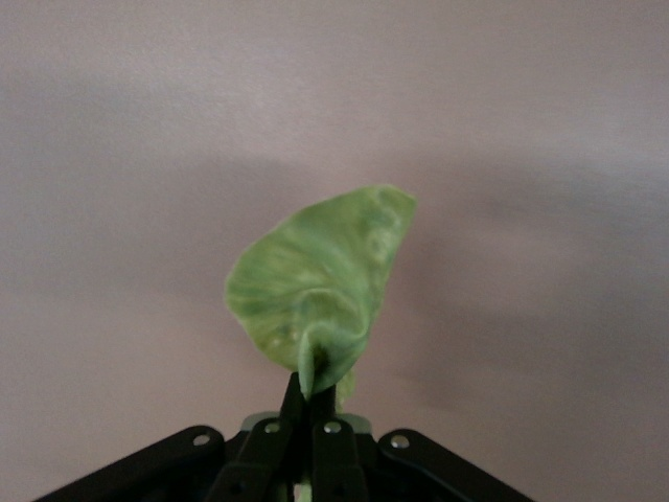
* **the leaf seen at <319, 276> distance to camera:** 13.8 cm
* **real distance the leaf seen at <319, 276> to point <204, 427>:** 5.7 cm
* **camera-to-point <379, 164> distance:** 23.0 cm
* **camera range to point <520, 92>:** 21.2 cm
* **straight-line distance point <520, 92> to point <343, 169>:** 10.2 cm
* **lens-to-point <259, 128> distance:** 23.3 cm
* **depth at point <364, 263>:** 13.7 cm
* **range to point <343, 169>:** 23.3 cm
